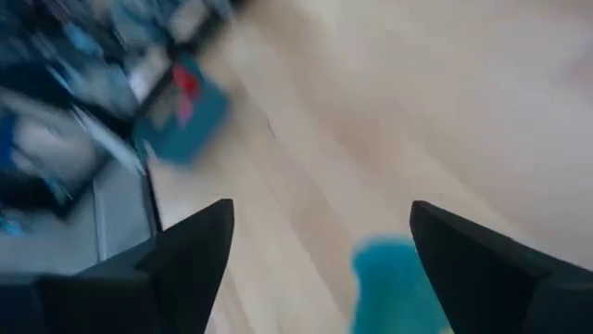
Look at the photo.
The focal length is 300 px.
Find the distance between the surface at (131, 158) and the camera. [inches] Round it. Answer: approx. 22 in
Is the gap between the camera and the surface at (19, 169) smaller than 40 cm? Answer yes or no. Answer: no
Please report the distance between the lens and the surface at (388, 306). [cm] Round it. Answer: approx. 23 cm
